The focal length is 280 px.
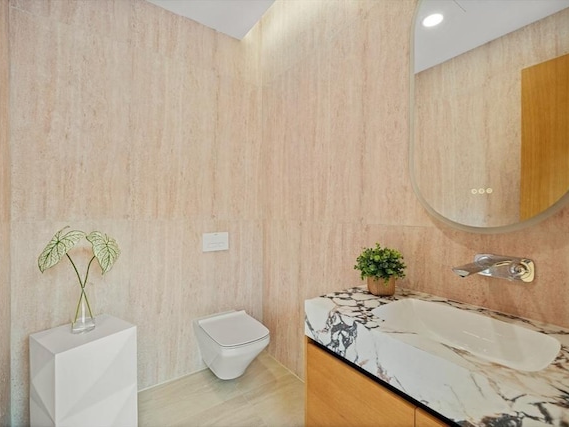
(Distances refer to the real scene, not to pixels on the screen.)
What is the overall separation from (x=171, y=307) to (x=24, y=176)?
1139 mm

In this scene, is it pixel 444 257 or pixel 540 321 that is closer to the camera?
pixel 540 321

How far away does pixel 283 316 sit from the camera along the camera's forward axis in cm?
212

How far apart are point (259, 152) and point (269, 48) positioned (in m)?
0.82

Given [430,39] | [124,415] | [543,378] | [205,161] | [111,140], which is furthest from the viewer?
[205,161]

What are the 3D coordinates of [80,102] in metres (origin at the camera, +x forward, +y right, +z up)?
(1.68, -1.19, 0.65)

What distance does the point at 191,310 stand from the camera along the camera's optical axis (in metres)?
2.08

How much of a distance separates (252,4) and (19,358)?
8.09ft

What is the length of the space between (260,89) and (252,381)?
2.23 m

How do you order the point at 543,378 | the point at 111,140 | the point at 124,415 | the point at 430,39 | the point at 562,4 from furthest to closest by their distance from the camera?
the point at 111,140 → the point at 124,415 → the point at 430,39 → the point at 562,4 → the point at 543,378

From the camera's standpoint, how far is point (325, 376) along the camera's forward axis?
1.02m

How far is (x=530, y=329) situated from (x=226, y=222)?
1852 mm

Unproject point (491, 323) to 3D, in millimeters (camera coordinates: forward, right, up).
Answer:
(895, 670, -355)

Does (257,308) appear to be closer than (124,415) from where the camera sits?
No

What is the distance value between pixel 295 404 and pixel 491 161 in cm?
168

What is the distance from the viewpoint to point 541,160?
878 mm

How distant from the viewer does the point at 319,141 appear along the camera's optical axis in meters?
1.78

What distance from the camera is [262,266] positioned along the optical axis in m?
2.39

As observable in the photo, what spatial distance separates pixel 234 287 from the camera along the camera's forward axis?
227 cm

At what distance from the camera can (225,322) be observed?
1.99 m

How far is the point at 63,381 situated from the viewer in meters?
1.29

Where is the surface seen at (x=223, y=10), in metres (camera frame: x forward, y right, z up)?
(1.91, -0.41, 1.37)
